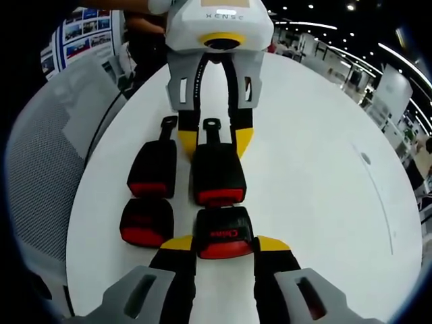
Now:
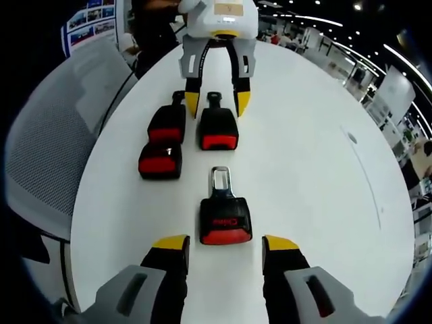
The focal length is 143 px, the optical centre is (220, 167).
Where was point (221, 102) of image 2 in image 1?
[220, 133]
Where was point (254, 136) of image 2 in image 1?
[263, 178]
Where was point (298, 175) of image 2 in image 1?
[313, 224]
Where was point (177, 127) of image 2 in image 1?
[164, 182]
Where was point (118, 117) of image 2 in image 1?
[102, 151]
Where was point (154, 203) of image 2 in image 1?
hidden
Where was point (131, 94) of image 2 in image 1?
[118, 121]
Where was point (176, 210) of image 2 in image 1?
hidden
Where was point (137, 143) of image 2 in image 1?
[121, 191]
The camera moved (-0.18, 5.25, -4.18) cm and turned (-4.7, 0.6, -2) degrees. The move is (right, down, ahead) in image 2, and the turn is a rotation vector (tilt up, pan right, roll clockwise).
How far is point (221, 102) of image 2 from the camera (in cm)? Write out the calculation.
Same point in image 1: (220, 133)
Lens distortion: too large to triangulate
Depth by eye ≈ 26.6 cm
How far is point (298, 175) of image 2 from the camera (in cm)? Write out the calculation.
Same point in image 1: (313, 224)
Lens distortion: too large to triangulate
Depth by eye ≈ 19.2 cm
